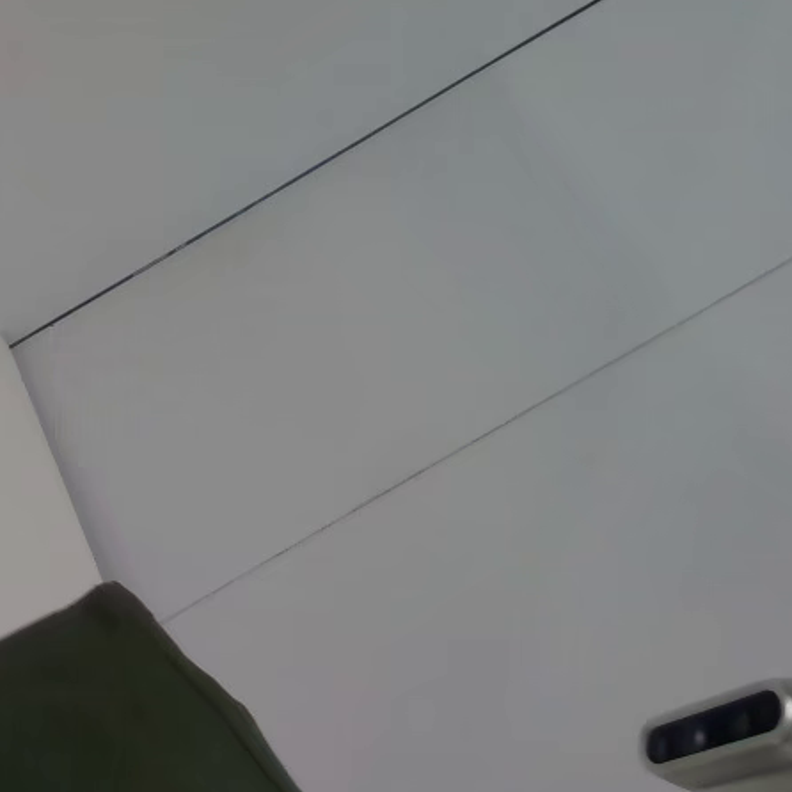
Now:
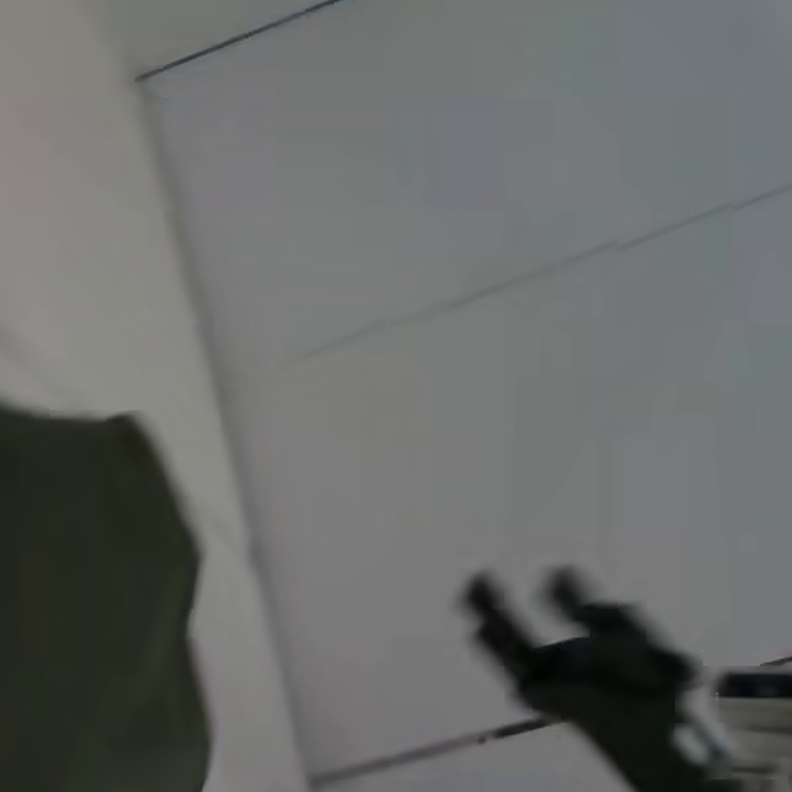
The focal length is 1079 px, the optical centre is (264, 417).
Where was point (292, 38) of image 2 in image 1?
[153, 283]
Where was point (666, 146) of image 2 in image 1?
[522, 327]
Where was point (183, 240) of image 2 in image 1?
[79, 496]
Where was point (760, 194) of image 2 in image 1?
[620, 357]
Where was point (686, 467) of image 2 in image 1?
[615, 640]
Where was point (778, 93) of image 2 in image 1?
[613, 261]
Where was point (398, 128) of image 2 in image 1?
[269, 351]
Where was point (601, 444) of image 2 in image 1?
[528, 631]
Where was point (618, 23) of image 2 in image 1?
[453, 222]
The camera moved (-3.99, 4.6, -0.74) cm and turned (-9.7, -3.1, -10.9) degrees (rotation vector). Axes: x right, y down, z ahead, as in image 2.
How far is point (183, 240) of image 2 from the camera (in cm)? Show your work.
Match in image 1: (79, 496)
Lens distortion: small
Without the rotation = (79, 496) rotated by (9.7, 3.1, 10.9) degrees = (144, 283)
Shift in y = 283 - 240 = 43 px
Pixels from centre = 283 - 417 = -134 px
Depth = (focal length · move down - pixels from centre · move ahead) / shift = (1079 · 4.6 - (-134) · (-0.74)) / 43 = (4963.4 - 99.16) / 43 = 4864.24 / 43 = 113.1 cm
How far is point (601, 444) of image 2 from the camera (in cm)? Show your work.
Match in image 1: (528, 631)
Lens distortion: small
Without the rotation = (528, 631) rotated by (9.7, 3.1, 10.9) degrees = (556, 499)
Shift in y = 499 - 444 = 55 px
Pixels from centre = 499 - 417 = 82 px
Depth = (focal length · move down - pixels from centre · move ahead) / shift = (1079 · 4.6 - 82 · (-0.74)) / 55 = (4963.4 - (-60.68)) / 55 = 5024.08 / 55 = 91.3 cm
